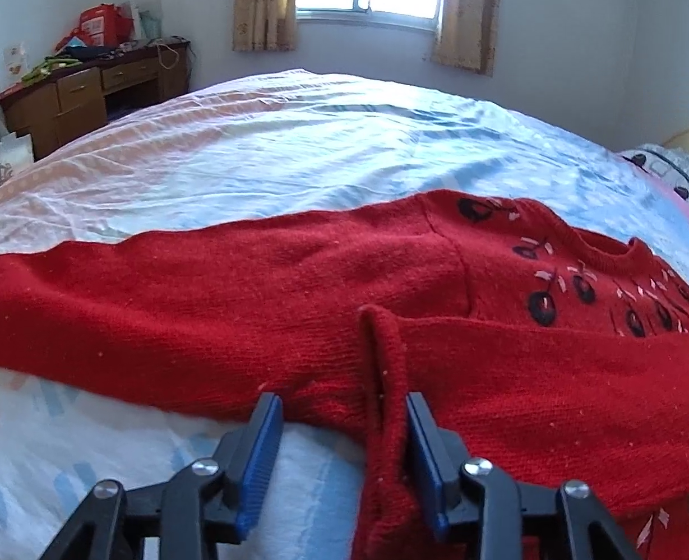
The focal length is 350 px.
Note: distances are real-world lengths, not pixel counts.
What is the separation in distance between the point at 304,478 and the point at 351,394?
0.037m

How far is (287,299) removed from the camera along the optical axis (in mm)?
164

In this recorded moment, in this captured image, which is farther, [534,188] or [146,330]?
[534,188]

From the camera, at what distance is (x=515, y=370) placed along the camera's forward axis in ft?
0.433

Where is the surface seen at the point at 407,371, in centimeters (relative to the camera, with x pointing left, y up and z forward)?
(-2.4, -3.5, 12.6)

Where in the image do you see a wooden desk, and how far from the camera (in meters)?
[88,90], 1.096 meters

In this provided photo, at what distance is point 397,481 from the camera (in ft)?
0.295

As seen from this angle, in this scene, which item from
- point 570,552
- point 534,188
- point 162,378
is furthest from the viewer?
point 534,188

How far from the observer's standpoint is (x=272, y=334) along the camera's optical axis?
0.144 meters

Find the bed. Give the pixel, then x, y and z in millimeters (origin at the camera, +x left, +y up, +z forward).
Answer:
(290, 157), at (54, 127, 335)

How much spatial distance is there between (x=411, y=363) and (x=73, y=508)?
145 mm

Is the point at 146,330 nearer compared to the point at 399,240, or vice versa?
the point at 146,330

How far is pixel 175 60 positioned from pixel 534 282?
2.312 meters

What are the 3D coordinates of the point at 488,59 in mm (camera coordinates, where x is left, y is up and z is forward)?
(-782, 1234, 1484)

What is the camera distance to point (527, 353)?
0.139m

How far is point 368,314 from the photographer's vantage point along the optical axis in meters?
0.143

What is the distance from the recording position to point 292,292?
0.169m

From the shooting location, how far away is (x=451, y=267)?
0.179 m

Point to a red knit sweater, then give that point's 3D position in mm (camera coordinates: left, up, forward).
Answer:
(542, 371), at (-90, -39, 132)
